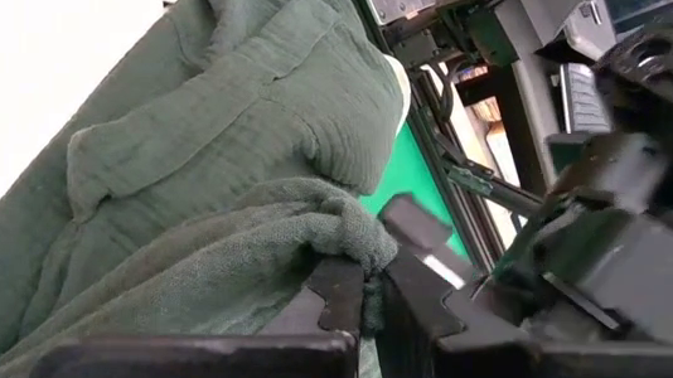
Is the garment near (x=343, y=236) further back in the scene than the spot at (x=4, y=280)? No.
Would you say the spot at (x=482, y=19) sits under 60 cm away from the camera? Yes.
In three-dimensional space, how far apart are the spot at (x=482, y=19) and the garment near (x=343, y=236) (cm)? Roughly 34.7 cm.
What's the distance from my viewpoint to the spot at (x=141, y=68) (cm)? Roughly 21.6 cm.
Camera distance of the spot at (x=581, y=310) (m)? Roughly 0.144 m.
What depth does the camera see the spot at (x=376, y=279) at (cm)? Roughly 8.8 cm.
